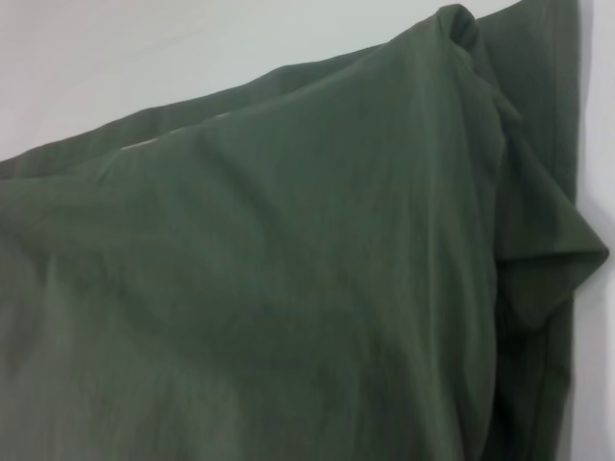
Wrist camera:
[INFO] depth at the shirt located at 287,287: 12 inches
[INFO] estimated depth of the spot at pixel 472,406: 9 inches
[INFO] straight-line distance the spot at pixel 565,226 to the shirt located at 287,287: 5 inches
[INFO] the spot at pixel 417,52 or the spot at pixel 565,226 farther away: The spot at pixel 417,52
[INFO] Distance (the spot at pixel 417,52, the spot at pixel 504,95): 2 inches
